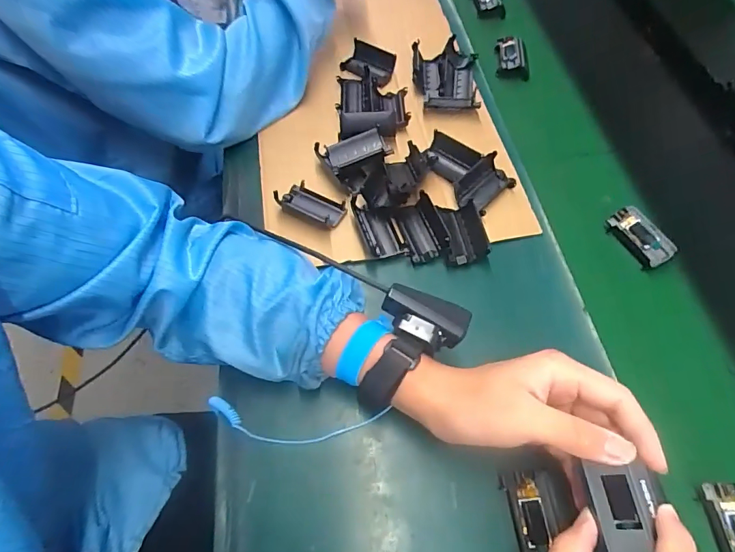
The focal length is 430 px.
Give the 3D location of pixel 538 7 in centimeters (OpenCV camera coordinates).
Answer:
(45.8, -72.1, 114.6)

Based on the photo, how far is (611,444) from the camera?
262 millimetres

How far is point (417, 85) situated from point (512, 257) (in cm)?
27.7

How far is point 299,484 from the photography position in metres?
0.35

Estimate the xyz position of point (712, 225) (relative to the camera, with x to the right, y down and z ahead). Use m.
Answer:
(0.444, -0.065, 0.548)

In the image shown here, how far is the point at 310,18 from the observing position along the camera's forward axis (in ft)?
1.70

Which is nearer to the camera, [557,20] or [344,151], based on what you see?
[344,151]

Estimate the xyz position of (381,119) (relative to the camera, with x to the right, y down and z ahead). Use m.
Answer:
(0.016, -0.182, 0.499)

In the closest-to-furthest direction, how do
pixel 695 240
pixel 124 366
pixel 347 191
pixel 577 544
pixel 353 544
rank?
pixel 577 544 → pixel 353 544 → pixel 347 191 → pixel 695 240 → pixel 124 366

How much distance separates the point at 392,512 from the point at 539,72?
624 millimetres

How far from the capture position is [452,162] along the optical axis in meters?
0.51

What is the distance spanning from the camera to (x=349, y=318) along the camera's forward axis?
13.68 inches

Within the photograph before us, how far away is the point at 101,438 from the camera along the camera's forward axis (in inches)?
19.45

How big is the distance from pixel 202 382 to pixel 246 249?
0.92 metres

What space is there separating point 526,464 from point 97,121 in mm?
623

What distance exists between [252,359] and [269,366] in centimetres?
1.5

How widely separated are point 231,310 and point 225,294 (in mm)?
15

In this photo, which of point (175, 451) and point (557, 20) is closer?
point (175, 451)

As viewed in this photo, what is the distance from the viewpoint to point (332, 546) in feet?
1.08

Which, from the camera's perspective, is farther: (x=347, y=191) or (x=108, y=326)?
(x=347, y=191)

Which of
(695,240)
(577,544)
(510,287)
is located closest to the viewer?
(577,544)

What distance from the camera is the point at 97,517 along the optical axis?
1.442 feet

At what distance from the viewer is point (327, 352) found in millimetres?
344
